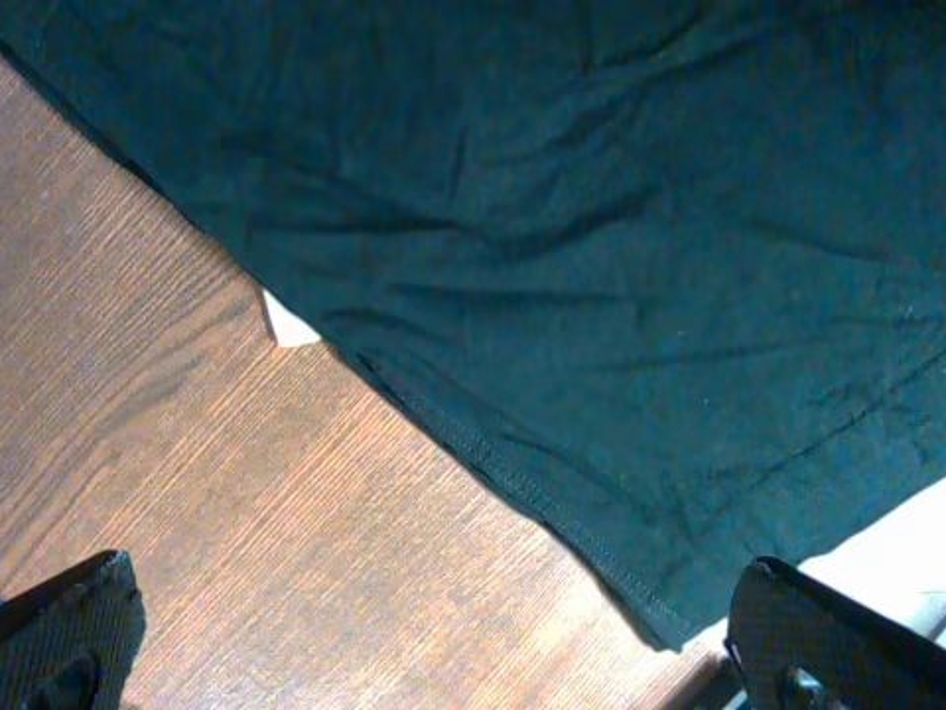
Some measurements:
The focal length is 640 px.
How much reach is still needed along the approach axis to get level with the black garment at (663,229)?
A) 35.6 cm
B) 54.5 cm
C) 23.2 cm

C)

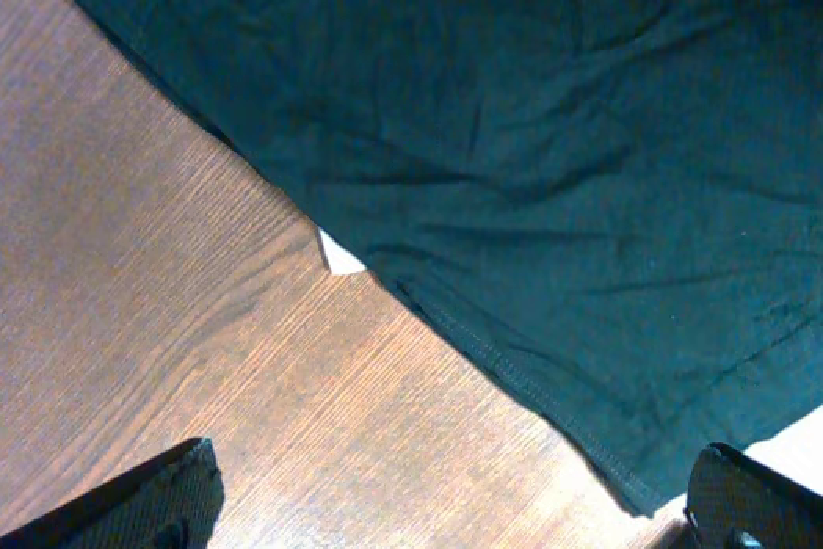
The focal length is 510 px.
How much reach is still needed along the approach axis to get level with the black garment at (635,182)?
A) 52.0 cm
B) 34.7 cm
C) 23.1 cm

C)

